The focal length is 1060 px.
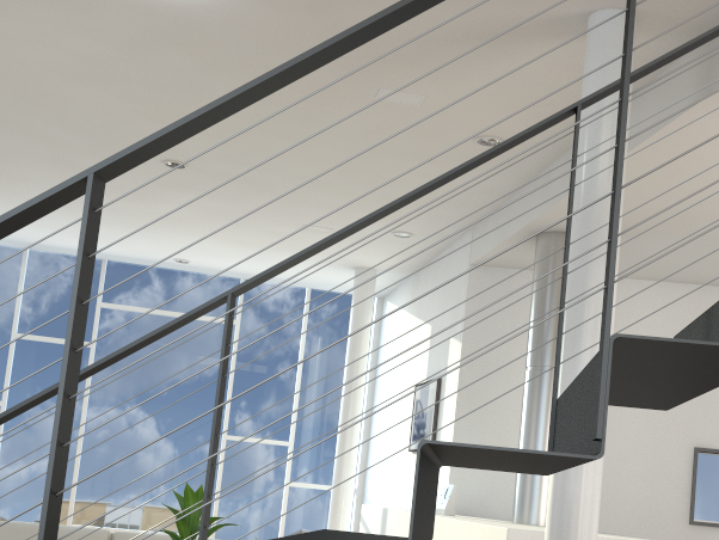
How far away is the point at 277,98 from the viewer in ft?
13.9

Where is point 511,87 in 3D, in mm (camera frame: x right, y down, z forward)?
(548, -651, 3856)

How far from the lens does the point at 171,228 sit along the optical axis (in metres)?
6.66

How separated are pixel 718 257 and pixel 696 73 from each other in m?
1.94

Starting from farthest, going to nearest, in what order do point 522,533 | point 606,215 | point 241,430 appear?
1. point 241,430
2. point 522,533
3. point 606,215

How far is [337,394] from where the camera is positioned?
8020mm

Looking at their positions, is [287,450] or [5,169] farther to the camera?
[287,450]

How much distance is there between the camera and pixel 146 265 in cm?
795

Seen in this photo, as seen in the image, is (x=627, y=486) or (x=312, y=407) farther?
(x=312, y=407)

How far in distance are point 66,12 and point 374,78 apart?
1.07 metres

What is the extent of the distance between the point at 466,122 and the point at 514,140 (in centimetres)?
189

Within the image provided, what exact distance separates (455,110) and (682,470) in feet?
8.18

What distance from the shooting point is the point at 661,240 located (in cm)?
486

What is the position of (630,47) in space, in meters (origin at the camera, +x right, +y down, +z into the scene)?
(0.38, -0.31, 1.49)

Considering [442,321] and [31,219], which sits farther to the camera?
[442,321]

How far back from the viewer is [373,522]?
5809 millimetres

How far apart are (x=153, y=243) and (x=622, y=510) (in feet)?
11.6

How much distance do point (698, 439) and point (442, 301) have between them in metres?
1.68

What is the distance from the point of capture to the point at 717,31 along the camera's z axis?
2.40m

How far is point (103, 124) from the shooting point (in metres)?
4.82

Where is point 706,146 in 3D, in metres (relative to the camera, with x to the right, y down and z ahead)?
(1.18, -0.42, 3.61)

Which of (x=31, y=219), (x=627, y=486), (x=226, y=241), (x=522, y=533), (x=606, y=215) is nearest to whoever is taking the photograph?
(x=31, y=219)

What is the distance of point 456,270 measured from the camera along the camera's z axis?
6.04 meters
